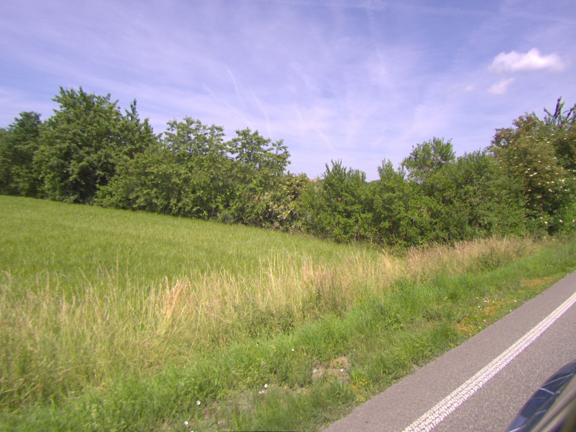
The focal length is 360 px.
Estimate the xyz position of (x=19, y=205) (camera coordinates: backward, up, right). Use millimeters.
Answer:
(-22685, 673, -17939)

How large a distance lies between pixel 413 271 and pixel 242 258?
5519 millimetres

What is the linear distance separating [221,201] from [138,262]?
42.5ft

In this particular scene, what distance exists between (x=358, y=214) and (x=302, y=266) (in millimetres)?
8683

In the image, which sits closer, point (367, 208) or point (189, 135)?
point (367, 208)

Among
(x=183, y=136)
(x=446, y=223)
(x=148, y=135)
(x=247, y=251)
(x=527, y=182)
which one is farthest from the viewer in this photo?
(x=148, y=135)

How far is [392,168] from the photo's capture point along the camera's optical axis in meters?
19.8

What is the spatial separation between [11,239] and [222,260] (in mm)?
6936

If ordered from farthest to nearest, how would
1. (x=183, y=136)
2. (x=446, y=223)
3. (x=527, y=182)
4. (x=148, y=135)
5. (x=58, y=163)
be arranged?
1. (x=148, y=135)
2. (x=58, y=163)
3. (x=183, y=136)
4. (x=527, y=182)
5. (x=446, y=223)

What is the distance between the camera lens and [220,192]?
2284 cm

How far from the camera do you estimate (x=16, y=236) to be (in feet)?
40.3

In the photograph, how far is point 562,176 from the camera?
65.0 ft

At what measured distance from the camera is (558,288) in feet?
25.0

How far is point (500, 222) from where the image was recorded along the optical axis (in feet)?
60.7

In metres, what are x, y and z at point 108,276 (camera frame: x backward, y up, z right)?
(-8.16, -1.37, -4.22)

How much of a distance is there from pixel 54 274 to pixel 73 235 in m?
5.99

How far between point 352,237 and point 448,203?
202 inches

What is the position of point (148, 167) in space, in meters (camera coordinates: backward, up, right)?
(-22.95, 3.04, -9.23)

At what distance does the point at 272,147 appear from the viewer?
22.8 m

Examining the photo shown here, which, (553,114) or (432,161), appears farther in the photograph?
(553,114)

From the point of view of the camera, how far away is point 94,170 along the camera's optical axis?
26084 millimetres

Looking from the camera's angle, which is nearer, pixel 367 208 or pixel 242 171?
pixel 367 208

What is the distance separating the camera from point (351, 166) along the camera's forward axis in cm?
2154
